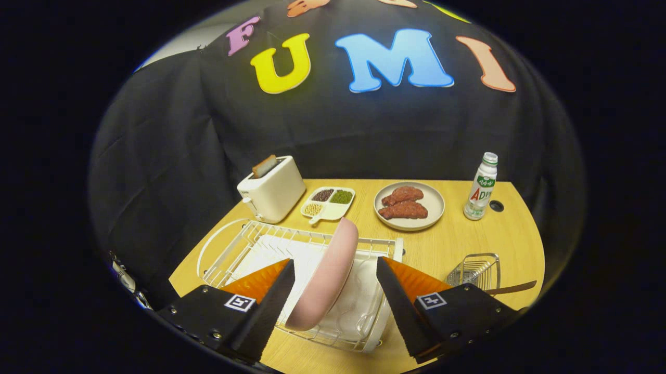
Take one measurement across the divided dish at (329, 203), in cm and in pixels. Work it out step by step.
Real span ≈ 18.0 cm
Opposite edges: (300, 208), (353, 199)
Span in pixels = √((353 - 300)² + (208 - 199)²) = 54 px
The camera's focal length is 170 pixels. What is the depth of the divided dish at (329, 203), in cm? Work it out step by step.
Distance = focal length · real span / span in pixels = 170 · 18.0 / 54 = 56.7 cm
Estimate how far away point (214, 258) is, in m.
0.400
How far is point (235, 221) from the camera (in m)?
0.583
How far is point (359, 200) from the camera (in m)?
0.556
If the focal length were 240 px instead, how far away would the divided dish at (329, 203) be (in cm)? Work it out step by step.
Distance = focal length · real span / span in pixels = 240 · 18.0 / 54 = 80.0 cm
